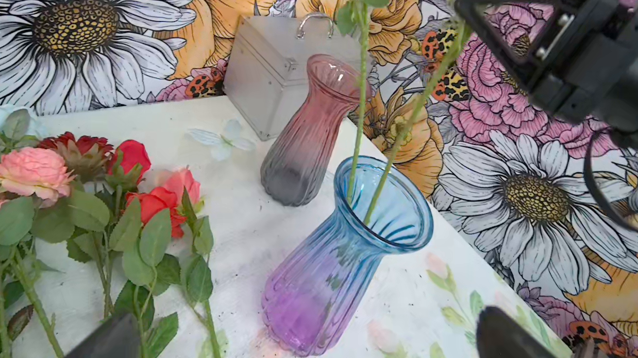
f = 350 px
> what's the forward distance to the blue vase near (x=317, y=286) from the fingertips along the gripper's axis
about 186 millimeters
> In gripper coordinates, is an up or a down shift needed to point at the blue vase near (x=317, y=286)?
down
